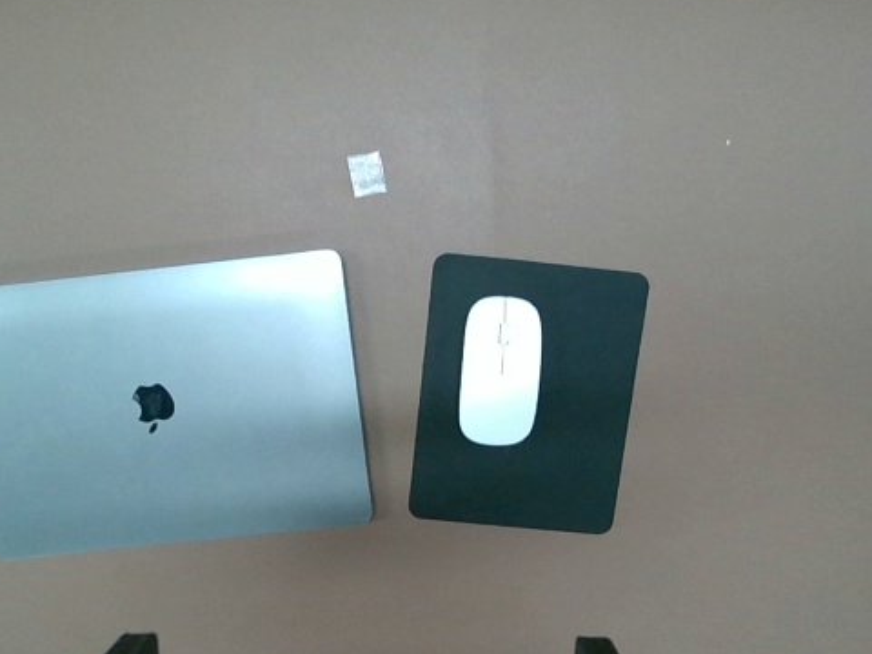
[request] If you sort the grey laptop @ [162, 406] and the mouse @ [502, 333] by x ascending, which is at index 0, the mouse @ [502, 333] or the grey laptop @ [162, 406]?
[reply] the grey laptop
[request] If the grey laptop @ [162, 406] were dragged vertically to the bottom of the photo, would the bottom-right quarter contain it?
[reply] no
[request] Which of the mouse @ [502, 333] or the grey laptop @ [162, 406] would leave less free room in a box after being packed?
[reply] the grey laptop
